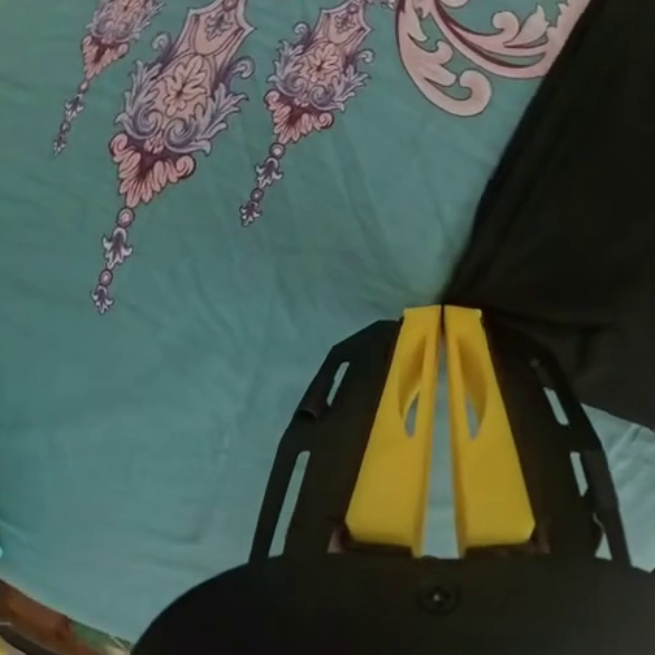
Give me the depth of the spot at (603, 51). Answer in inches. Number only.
5.1

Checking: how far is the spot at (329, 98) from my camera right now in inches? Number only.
5.9

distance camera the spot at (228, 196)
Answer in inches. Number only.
6.5

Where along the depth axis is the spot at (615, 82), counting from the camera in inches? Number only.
5.4

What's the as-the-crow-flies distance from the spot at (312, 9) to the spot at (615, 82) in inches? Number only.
6.9

